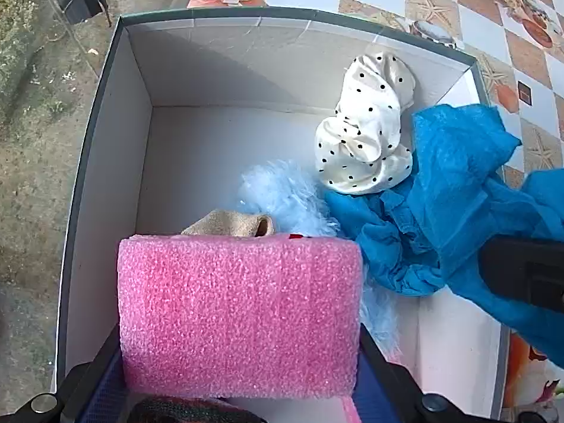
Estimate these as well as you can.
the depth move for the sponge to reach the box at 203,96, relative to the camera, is farther
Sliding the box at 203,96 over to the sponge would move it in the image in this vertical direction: down.
